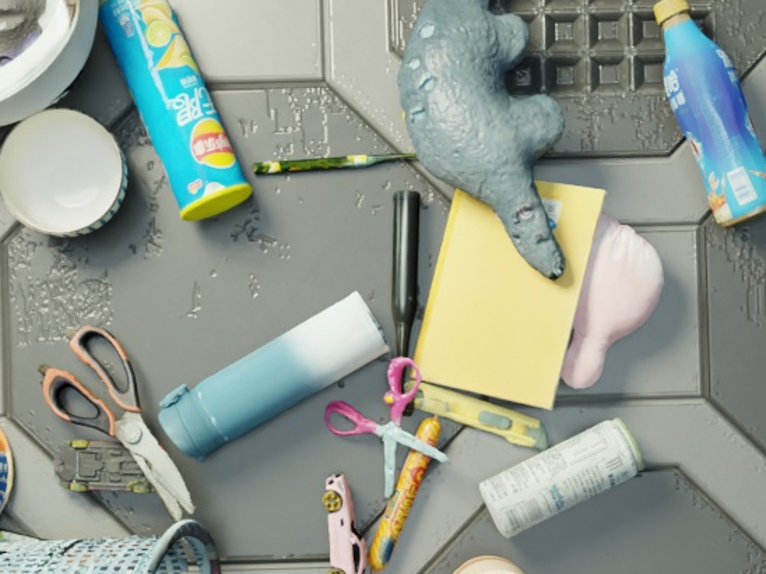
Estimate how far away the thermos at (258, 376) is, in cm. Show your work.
Opposite edges: (167, 436), (375, 318)
True span across the line of sight ≈ 22.1 cm
Span in pixels = √((375 - 167)² + (436 - 318)²) = 239 px
Focal length ≈ 1280 px
Depth = focal length × true span / span in pixels = 1280 × 22.1 / 239 = 118.4 cm
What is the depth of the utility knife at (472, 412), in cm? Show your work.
Opposite edges: (416, 394), (548, 440)
True span across the line of sight ≈ 13.3 cm
Span in pixels = √((548 - 416)² + (440 - 394)²) = 140 px
Depth = focal length × true span / span in pixels = 1280 × 13.3 / 140 = 121.6 cm
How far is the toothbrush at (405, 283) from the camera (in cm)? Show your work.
Opposite edges: (407, 189), (403, 356)
True span across the line of sight ≈ 15.7 cm
Span in pixels = √((407 - 403)² + (356 - 189)²) = 167 px
Depth = focal length × true span / span in pixels = 1280 × 15.7 / 167 = 120.3 cm
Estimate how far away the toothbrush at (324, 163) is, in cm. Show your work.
Opposite edges: (252, 170), (415, 156)
True span across the line of sight ≈ 15.5 cm
Span in pixels = √((415 - 252)² + (170 - 156)²) = 164 px
Depth = focal length × true span / span in pixels = 1280 × 15.5 / 164 = 121.0 cm
